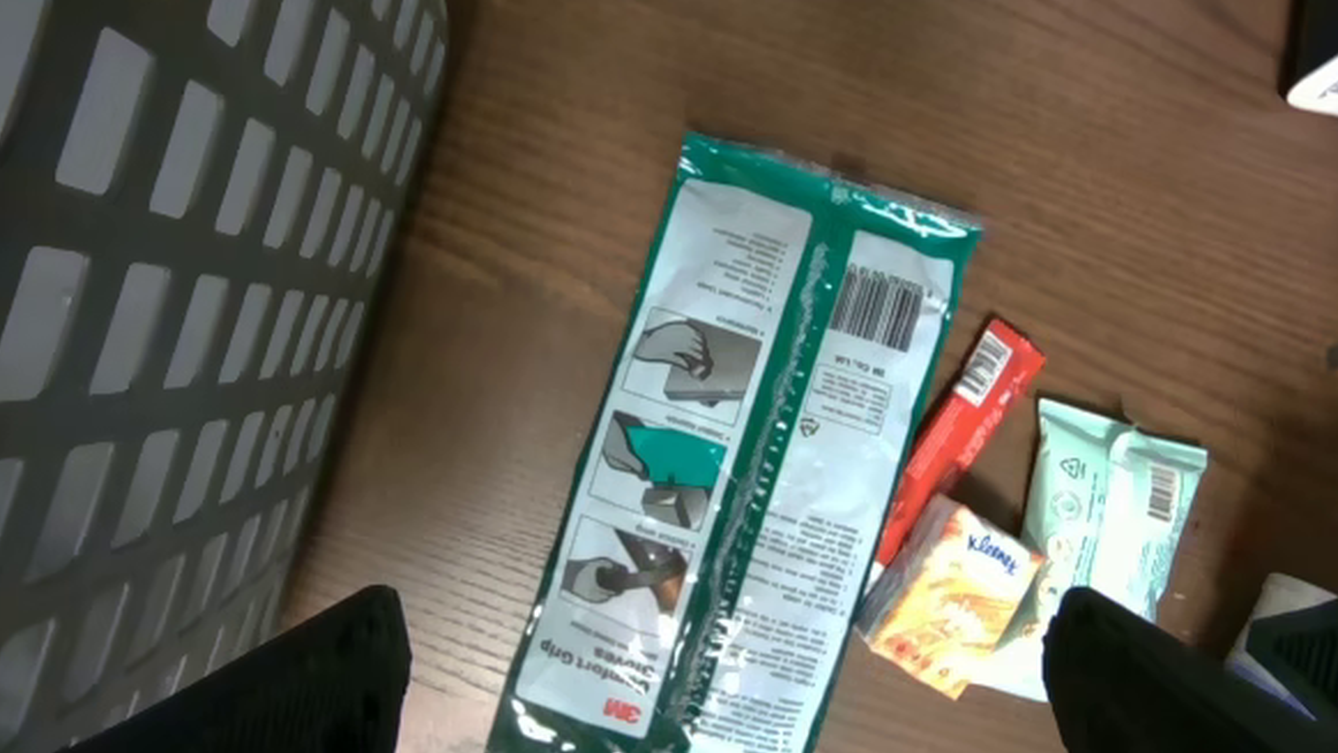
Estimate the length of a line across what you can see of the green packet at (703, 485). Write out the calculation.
Physical size ≈ 13.2 cm
Edge pixels: (585, 447), (876, 543)
Apparent size = √((876 - 585)² + (543 - 447)²) = 306 px
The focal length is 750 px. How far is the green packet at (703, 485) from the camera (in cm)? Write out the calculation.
Distance from the camera = focal length · physical size / apparent size = 750 · 13.2 / 306 = 32.4 cm
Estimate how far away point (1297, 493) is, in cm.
36.5
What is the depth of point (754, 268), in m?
0.326
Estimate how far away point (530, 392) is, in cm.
33.5
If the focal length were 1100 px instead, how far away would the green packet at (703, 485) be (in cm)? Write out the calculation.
Distance from the camera = focal length · physical size / apparent size = 1100 · 13.2 / 306 = 47.5 cm
